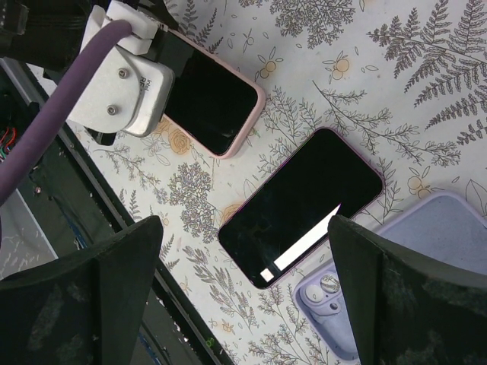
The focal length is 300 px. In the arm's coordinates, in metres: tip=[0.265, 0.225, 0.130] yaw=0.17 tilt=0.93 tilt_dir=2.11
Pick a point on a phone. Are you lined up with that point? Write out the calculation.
Phone: pixel (325, 180)
Going straight down, the gripper lands at: (303, 204)
Gap right in the image ≈ 0.019 m
Gap up in the image ≈ 0.020 m
Image right, in the arm's axes = (cos(yaw), sin(yaw)) = (cos(0.17), sin(0.17)) = (0.986, 0.169)
Image up, in the arm's axes = (-sin(yaw), cos(yaw)) = (-0.169, 0.986)
Move = gap right × image right + gap up × image up = 0.019 × (0.986, 0.169) + 0.020 × (-0.169, 0.986) = (0.015, 0.023) m
Target = tip + move = (0.265, 0.225) + (0.015, 0.023) = (0.280, 0.248) m
Length of the move = √(0.015² + 0.023²) = 0.027 m
Lined up (within 0.02 m)? 0.027 ≥ 0.02, so no
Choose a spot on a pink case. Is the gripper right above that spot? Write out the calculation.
Pink case: pixel (256, 112)
Going straight down, the gripper lands at: (303, 204)
Gap right in the image ≈ -0.037 m
Gap up in the image ≈ 0.078 m
Image right, in the arm's axes = (cos(yaw), sin(yaw)) = (cos(0.17), sin(0.17)) = (0.986, 0.169)
Image up, in the arm's axes = (-sin(yaw), cos(yaw)) = (-0.169, 0.986)
Move = gap right × image right + gap up × image up = -0.037 × (0.986, 0.169) + 0.078 × (-0.169, 0.986) = (-0.050, 0.071) m
Target = tip + move = (0.265, 0.225) + (-0.050, 0.071) = (0.215, 0.296) m
Length of the move = √((-0.050)² + 0.071²) = 0.087 m
Lined up (within 0.02 m)? 0.087 ≥ 0.02, so no
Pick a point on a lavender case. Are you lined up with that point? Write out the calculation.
Lavender case: pixel (442, 228)
Going straight down, the gripper lands at: (303, 204)
Gap right in the image ≈ 0.100 m
Gap up in the image ≈ -0.014 m
Image right, in the arm's axes = (cos(yaw), sin(yaw)) = (cos(0.17), sin(0.17)) = (0.986, 0.169)
Image up, in the arm's axes = (-sin(yaw), cos(yaw)) = (-0.169, 0.986)
Move = gap right × image right + gap up × image up = 0.100 × (0.986, 0.169) + (-0.014) × (-0.169, 0.986) = (0.101, 0.003) m
Target = tip + move = (0.265, 0.225) + (0.101, 0.003) = (0.366, 0.228) m
Length of the move = √(0.101² + 0.003²) = 0.101 m
Lined up (within 0.02 m)? 0.101 ≥ 0.02, so no
